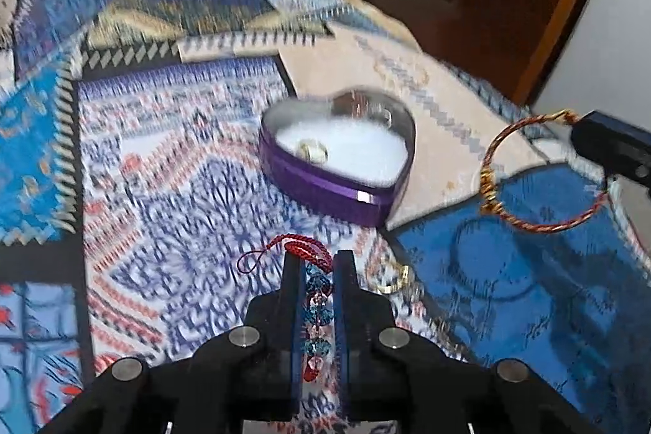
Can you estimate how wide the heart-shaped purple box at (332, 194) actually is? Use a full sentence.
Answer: The width across the heart-shaped purple box at (332, 194) works out to 3.6 inches.
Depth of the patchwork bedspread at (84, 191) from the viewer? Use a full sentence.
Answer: The distance between the lens and the patchwork bedspread at (84, 191) is 8.2 inches.
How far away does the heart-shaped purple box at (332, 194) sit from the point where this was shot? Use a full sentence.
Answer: The heart-shaped purple box at (332, 194) lies at roughly 8.3 inches from the camera.
